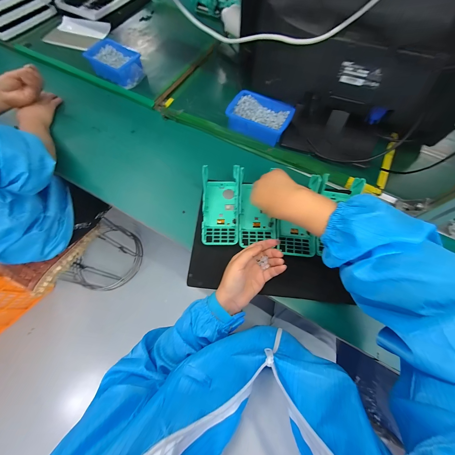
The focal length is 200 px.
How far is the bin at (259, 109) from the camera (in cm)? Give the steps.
Endpoints: (229, 103), (286, 128)
Real size ≈ 15.9 cm
Size in the image = √((286 - 229)² + (128 - 103)²) = 62 px
Distance = focal length × real size / size in the image = 200 × 15.9 / 62 = 51.3 cm
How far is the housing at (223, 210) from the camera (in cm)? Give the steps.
Endpoints: (233, 165), (232, 245)
Real size ≈ 16.9 cm
Size in the image = √((233 - 232)² + (245 - 165)²) = 80 px
Distance = focal length × real size / size in the image = 200 × 16.9 / 80 = 42.2 cm
